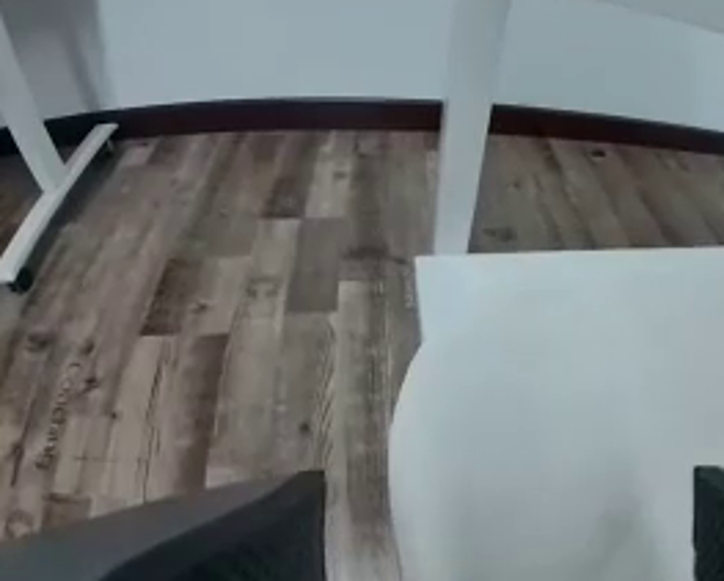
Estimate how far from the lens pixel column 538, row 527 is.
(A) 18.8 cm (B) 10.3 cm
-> (A) 18.8 cm
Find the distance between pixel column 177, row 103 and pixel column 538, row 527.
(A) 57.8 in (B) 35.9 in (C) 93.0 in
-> (A) 57.8 in
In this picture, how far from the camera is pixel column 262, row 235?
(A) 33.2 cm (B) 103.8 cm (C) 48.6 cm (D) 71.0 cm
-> (B) 103.8 cm
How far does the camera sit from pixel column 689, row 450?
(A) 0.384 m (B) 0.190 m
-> (B) 0.190 m
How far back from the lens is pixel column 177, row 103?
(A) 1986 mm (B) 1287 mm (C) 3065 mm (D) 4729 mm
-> (B) 1287 mm
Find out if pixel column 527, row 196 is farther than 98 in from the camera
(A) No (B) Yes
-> (A) No
